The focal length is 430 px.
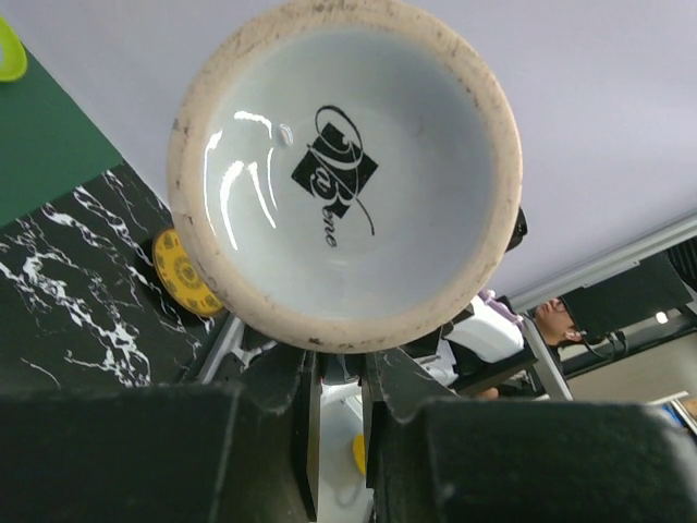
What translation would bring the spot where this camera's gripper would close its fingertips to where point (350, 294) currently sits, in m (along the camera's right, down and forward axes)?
(0.002, -0.013, -0.063)

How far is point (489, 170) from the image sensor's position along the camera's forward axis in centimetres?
8.0

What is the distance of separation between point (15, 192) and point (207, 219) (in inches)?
19.75

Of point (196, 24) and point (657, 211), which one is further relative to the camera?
point (657, 211)

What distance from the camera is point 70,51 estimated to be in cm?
61.6

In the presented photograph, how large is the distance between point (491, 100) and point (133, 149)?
701 mm

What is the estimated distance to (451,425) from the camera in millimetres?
42

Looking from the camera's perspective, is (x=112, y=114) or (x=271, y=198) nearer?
(x=271, y=198)

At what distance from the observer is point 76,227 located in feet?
1.636

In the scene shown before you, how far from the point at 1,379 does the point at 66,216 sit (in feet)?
0.688

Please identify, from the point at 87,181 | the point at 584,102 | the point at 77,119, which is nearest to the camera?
the point at 87,181

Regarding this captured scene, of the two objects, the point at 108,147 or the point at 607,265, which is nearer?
the point at 108,147

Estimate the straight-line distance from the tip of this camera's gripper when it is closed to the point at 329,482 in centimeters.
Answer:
63.5

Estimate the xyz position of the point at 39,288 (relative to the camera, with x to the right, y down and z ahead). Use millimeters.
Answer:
(-313, 23, 424)

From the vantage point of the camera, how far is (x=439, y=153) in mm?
84

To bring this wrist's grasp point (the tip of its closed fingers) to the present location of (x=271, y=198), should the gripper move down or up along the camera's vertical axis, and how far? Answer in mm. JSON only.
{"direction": "up", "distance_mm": 33}

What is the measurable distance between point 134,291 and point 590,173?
2.293 feet

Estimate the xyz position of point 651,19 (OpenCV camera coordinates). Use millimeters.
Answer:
(408, -333, 569)

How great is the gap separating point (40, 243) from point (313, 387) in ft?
1.554

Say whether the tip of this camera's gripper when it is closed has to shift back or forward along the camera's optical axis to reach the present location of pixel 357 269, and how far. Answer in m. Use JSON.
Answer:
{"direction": "back", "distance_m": 0.060}

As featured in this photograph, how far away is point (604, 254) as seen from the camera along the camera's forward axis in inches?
29.37

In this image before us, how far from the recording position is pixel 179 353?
546mm

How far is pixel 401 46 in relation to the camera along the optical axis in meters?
0.074

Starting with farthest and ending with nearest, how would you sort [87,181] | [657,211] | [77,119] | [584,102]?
[657,211], [584,102], [77,119], [87,181]

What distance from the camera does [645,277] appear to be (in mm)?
841

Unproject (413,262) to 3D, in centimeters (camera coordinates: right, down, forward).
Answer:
(1.3, -0.1, 8.7)

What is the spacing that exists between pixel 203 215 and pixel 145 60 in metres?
0.677
